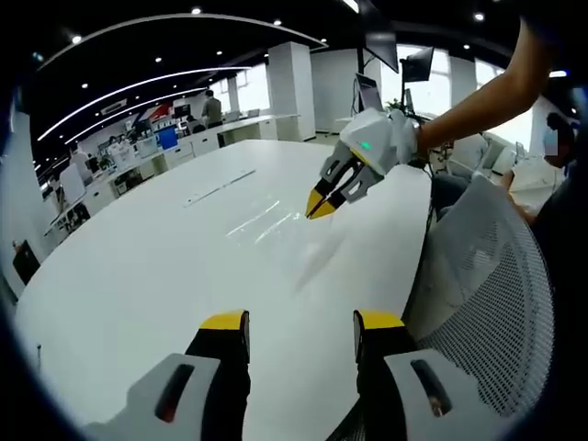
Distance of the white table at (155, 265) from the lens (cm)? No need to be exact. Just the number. 31
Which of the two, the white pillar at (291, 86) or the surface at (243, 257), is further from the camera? white pillar at (291, 86)
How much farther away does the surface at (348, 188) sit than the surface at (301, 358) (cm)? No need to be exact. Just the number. 9
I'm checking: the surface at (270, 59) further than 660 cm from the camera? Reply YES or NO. NO
